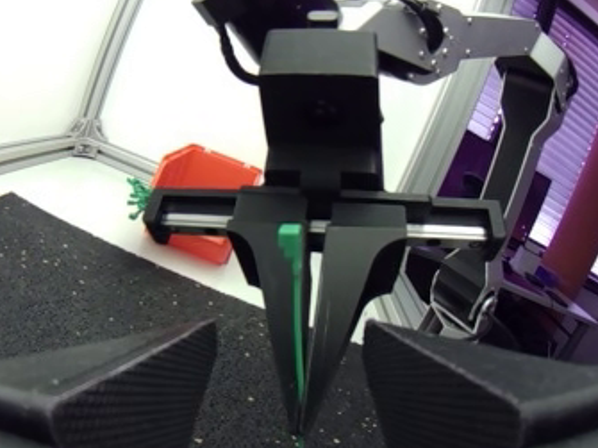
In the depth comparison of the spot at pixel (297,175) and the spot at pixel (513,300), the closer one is the spot at pixel (297,175).
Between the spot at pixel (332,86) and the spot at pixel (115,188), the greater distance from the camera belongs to the spot at pixel (115,188).
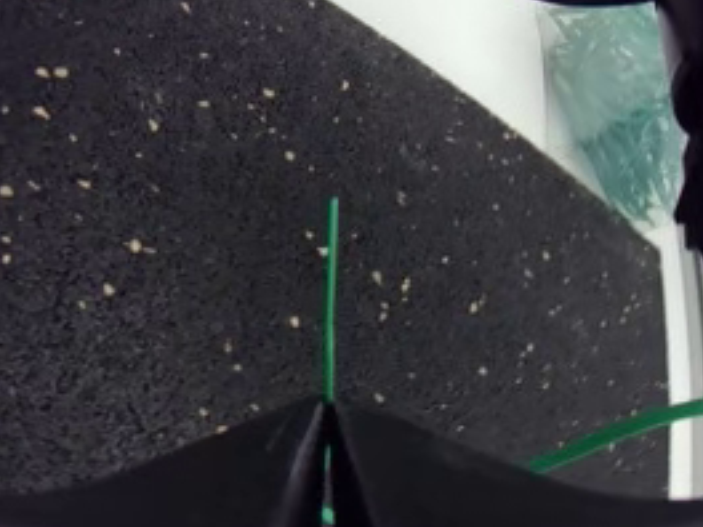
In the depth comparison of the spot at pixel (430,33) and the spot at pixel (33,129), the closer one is the spot at pixel (33,129).
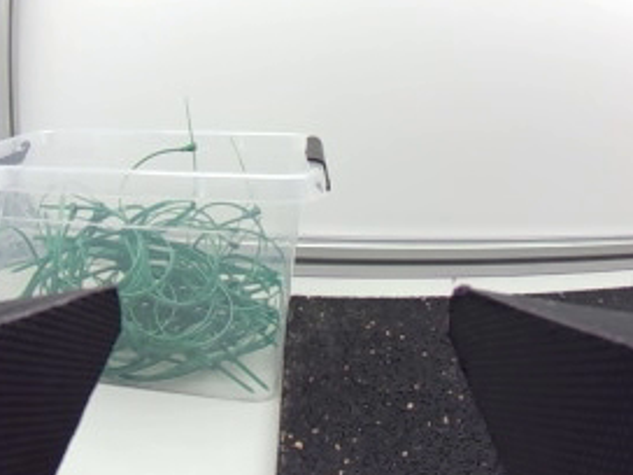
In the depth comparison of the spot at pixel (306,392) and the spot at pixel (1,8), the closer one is the spot at pixel (306,392).
